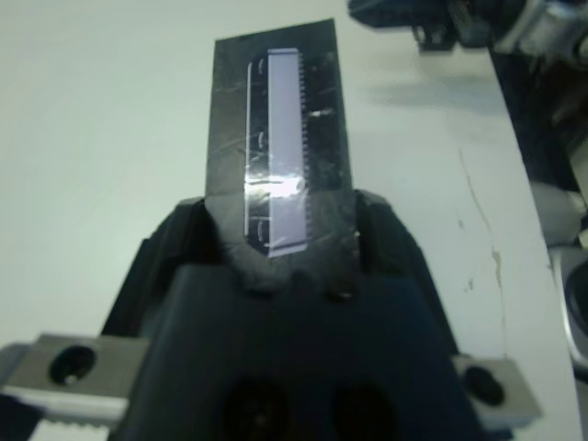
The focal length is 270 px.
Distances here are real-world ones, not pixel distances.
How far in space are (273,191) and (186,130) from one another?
8.67 inches

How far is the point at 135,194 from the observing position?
247mm

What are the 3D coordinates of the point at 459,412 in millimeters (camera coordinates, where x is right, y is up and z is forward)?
(27, -28, 39)

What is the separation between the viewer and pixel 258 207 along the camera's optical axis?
0.093 meters

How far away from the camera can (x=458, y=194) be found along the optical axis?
21.6cm

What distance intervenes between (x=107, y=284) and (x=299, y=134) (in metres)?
0.197

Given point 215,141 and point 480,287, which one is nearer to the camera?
point 215,141

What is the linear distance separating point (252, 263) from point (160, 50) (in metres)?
0.368

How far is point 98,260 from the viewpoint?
0.221m

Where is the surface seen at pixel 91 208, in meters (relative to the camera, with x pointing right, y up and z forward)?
(-0.168, 0.013, 0.244)

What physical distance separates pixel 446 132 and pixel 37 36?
56.2 cm

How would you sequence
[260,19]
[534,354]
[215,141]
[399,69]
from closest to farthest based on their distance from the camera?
[215,141], [534,354], [399,69], [260,19]

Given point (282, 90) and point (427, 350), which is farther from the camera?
point (282, 90)

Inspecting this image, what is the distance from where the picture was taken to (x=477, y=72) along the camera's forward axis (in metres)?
0.268

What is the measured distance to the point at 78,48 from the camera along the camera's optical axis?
1.179ft

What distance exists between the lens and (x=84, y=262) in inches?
8.73

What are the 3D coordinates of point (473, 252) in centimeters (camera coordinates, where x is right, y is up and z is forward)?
(14.1, -2.2, 19.5)

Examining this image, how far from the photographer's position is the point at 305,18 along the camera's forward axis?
335mm

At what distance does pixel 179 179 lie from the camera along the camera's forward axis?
0.820 feet

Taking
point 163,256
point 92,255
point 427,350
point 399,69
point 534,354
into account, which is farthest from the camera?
point 399,69

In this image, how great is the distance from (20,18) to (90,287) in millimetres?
516

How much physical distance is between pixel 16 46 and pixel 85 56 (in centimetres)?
14.3

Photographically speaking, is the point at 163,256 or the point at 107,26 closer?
the point at 163,256
